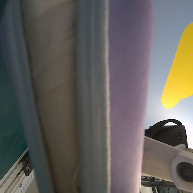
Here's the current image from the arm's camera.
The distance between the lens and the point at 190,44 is 632 mm.
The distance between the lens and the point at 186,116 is 744 mm.
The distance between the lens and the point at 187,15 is 596 mm.
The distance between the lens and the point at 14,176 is 376 mm.
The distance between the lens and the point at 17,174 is 392 mm.
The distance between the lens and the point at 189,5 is 585 mm.
